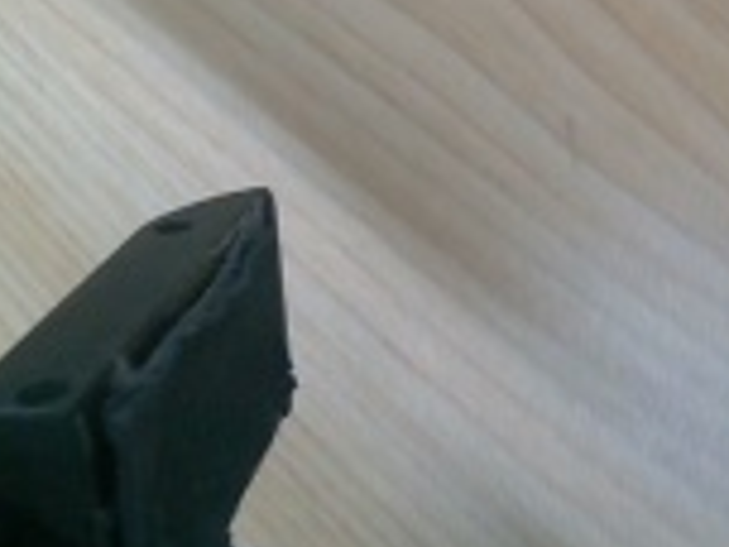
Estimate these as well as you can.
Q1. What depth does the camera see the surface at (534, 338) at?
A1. About 15.6 cm.

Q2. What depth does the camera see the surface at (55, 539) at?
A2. About 7.1 cm.

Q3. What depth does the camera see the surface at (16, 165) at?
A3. About 15.9 cm.

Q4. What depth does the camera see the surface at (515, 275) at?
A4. About 15.9 cm.

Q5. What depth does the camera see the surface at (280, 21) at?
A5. About 17.1 cm.

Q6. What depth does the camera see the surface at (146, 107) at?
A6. About 16.4 cm.

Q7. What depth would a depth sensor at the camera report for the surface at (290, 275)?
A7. About 15.7 cm.

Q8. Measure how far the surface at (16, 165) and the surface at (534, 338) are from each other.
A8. About 7.8 cm.

